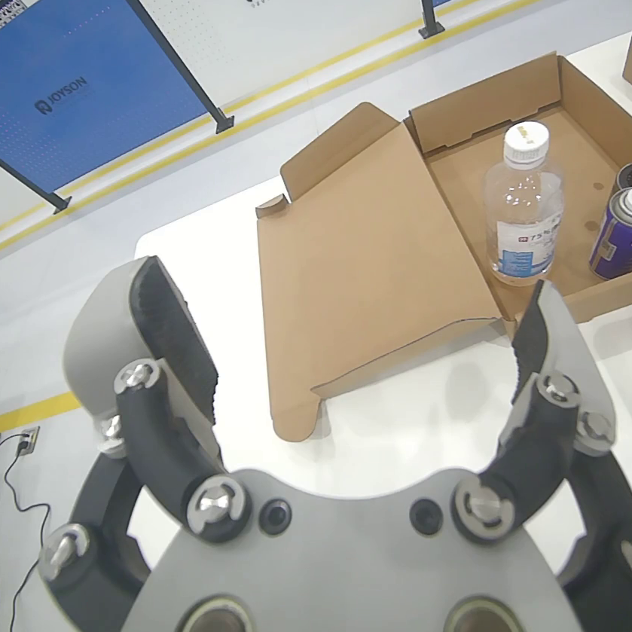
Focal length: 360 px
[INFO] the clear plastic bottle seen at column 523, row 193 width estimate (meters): 0.060
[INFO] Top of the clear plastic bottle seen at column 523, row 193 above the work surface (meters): 0.186
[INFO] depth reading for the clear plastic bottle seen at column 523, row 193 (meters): 0.280
